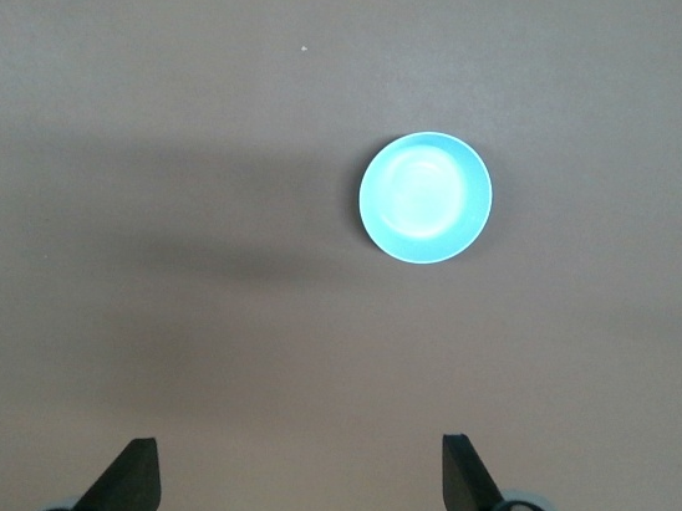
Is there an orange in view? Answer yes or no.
no
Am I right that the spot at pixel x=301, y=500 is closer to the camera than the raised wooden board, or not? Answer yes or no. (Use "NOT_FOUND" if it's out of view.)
NOT_FOUND
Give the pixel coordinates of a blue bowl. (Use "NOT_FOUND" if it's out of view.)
x=426, y=198
